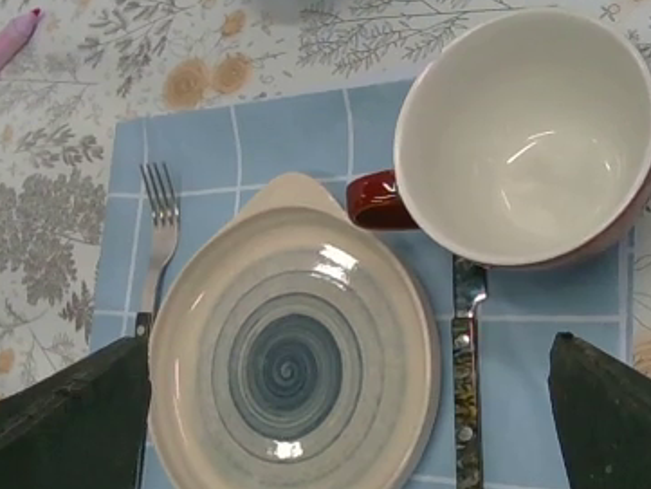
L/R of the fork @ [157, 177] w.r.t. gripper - left
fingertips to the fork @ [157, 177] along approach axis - 27 cm
